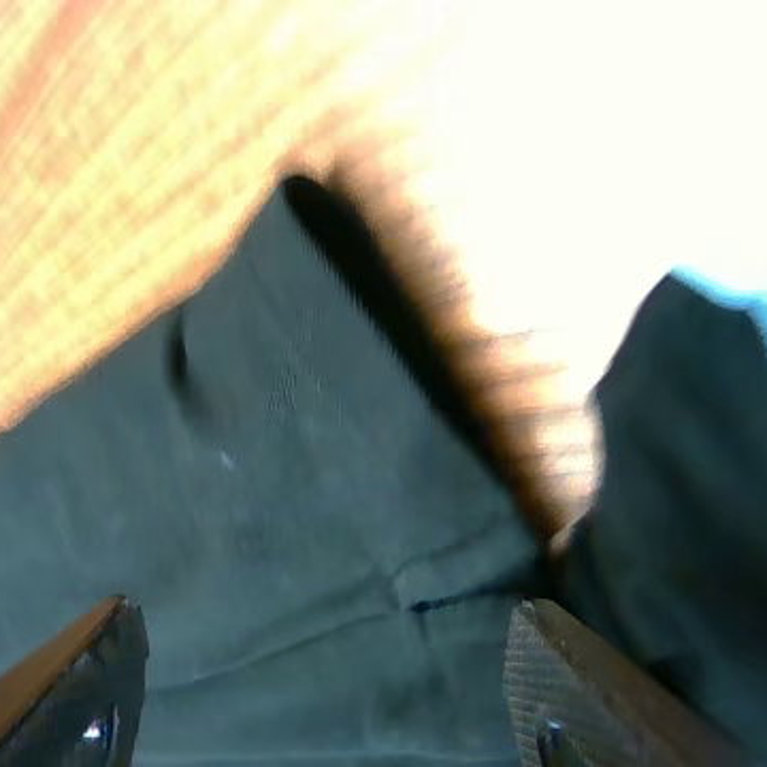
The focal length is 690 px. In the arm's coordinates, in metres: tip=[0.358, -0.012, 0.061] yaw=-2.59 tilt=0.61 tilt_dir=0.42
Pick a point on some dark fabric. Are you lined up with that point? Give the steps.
Dark fabric: pixel (702, 584)
Where the gripper would land if it went straight down: (515, 447)
Error right in the picture: about 0.040 m
Error up in the picture: about -0.011 m
Picture right, in the arm's axes = (cos(yaw), sin(yaw)) = (cos(-2.59), sin(-2.59)) = (-0.852, -0.524)
Picture up, in the arm's axes = (-sin(yaw), cos(yaw)) = (0.524, -0.852)
Move = error right * picture right + error up * picture up = 0.040 * (-0.852, -0.524) + (-0.011) * (0.524, -0.852) = (-0.040, -0.012) m
Target = tip + move = (0.358, -0.012) + (-0.040, -0.012) = (0.318, -0.024) m
Distance to move = sqrt((-0.040)^2 + (-0.012)^2) = 0.042 m
Lined up (within 0.02 m)? 0.042 >= 0.02, so no
